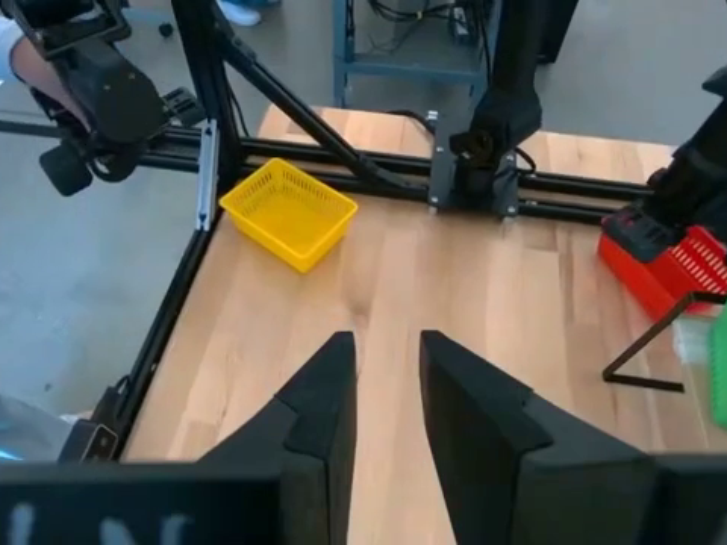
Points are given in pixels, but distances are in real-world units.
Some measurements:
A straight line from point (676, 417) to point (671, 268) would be 21 centimetres long.
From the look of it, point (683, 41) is 245 centimetres from the camera.
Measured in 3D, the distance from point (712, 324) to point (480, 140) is 32 centimetres.
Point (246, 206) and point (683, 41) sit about 270 centimetres from each other.
